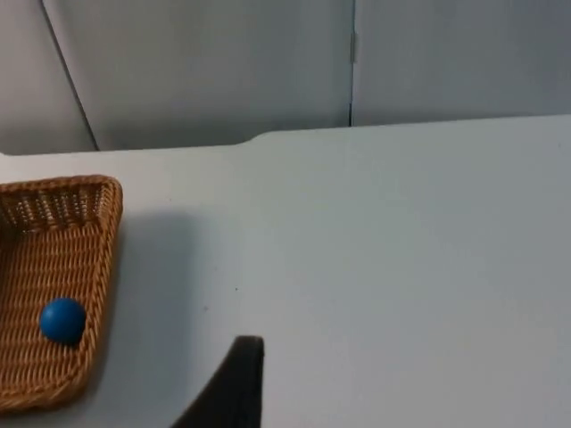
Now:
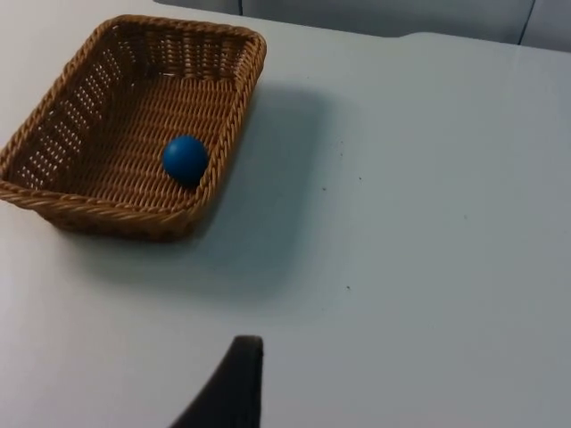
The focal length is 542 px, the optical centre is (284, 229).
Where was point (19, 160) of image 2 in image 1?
out of view
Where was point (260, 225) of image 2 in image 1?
[151, 362]
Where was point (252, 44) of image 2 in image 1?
[108, 188]
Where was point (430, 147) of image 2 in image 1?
[291, 242]
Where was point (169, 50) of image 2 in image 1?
[29, 209]
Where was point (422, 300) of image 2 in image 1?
[311, 395]
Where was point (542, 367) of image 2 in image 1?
out of view
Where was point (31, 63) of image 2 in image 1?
out of view
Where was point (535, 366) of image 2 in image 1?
out of view
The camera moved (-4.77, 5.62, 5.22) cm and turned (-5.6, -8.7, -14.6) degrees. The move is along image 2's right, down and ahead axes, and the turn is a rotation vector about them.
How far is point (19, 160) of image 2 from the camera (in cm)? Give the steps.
In image 1: out of view, so can't triangulate
Depth by eye ~ 49.6 cm
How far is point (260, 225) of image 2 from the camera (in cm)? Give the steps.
In image 1: (151, 362)
Lens distortion: small
Without the rotation = (151, 362) rotated by (5.6, 8.7, 14.6) degrees = (215, 279)
Parallax in y = 279 - 225 = 54 px
Pixels from centre = 279 - 229 = 50 px
Depth = (focal length * move down - pixels from centre * move ahead) / parallax = (542 * 5.62 - 50 * 5.22) / 54 = (3046.04 - 261) / 54 = 2785.04 / 54 = 51.6 cm
